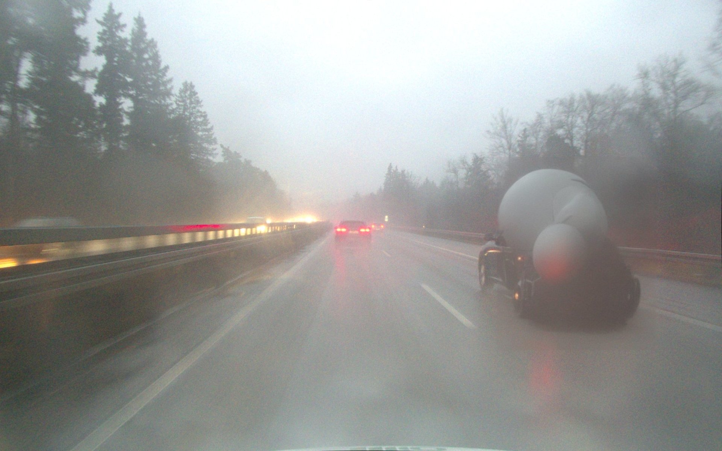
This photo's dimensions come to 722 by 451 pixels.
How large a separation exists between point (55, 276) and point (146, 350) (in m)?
1.39

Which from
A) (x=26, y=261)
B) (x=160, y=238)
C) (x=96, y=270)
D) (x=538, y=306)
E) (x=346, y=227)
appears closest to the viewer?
(x=26, y=261)

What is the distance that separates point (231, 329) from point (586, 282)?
210 inches

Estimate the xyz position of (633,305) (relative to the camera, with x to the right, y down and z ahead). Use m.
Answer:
(4.06, 1.21, 9.22)

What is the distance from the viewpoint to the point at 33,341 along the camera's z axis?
554 cm

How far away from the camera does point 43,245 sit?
298 inches

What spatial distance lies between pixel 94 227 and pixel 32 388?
13.8ft

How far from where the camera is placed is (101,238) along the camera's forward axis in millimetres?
9231

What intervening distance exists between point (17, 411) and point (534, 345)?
273 inches

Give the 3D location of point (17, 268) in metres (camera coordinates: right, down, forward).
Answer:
(-4.56, 0.58, 7.93)

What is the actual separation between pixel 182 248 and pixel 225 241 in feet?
17.3

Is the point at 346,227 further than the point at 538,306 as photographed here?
Yes

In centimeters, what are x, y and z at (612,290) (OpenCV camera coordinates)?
(373, 100, 922)

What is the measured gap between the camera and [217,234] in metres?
18.2

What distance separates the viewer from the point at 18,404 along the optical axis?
15.7 feet

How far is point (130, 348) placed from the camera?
23.5ft

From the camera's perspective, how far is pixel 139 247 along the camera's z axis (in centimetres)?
1161

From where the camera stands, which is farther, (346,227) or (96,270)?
(346,227)

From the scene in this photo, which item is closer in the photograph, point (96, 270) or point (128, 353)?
point (128, 353)

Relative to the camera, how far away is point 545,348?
30.0ft

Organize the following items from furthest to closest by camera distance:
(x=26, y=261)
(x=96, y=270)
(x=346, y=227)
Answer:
1. (x=346, y=227)
2. (x=96, y=270)
3. (x=26, y=261)

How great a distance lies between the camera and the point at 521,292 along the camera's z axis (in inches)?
373

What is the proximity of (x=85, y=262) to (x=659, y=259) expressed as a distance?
8632 millimetres
